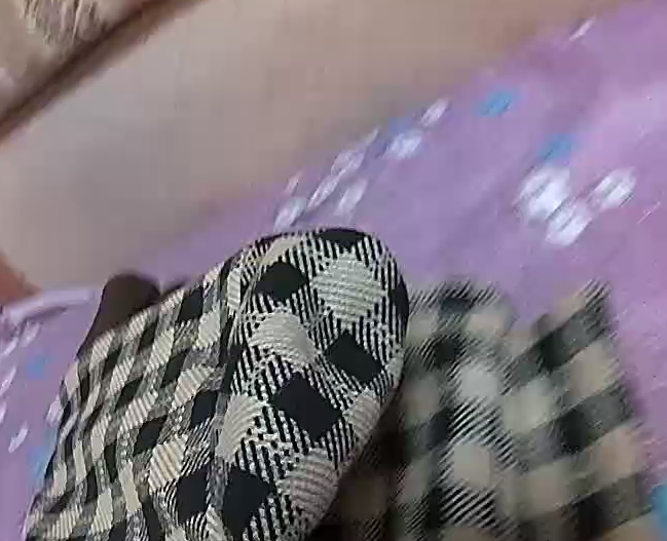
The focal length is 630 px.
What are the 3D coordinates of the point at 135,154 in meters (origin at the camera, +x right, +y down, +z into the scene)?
(-0.157, -0.098, 0.494)

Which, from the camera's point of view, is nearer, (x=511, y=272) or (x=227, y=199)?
(x=511, y=272)

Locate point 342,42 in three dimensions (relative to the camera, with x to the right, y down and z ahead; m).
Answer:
(0.010, -0.164, 0.433)

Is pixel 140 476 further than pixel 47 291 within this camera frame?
No

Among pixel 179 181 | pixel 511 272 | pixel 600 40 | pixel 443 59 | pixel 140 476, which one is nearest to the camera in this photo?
pixel 140 476

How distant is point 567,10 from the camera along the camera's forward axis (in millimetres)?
401

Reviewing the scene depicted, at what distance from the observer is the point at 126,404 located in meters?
0.228

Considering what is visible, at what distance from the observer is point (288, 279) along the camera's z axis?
149 millimetres

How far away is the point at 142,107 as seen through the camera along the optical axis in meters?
0.472

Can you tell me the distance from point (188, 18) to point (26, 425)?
13.04 inches

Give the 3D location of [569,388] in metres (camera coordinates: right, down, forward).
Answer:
(0.079, 0.036, 0.197)

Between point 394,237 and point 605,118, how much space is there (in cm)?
13.1

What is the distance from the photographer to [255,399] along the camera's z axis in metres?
0.122

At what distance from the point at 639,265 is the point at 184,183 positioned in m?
0.368

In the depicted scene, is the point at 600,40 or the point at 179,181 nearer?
the point at 600,40

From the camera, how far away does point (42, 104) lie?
48.1 centimetres

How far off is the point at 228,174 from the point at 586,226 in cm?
30.6

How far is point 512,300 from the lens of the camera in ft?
0.835

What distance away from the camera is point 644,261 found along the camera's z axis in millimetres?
230

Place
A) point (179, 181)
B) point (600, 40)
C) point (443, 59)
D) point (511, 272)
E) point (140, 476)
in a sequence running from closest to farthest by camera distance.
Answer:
point (140, 476) < point (511, 272) < point (600, 40) < point (443, 59) < point (179, 181)

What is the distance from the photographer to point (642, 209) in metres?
0.248

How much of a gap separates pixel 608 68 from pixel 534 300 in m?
0.173
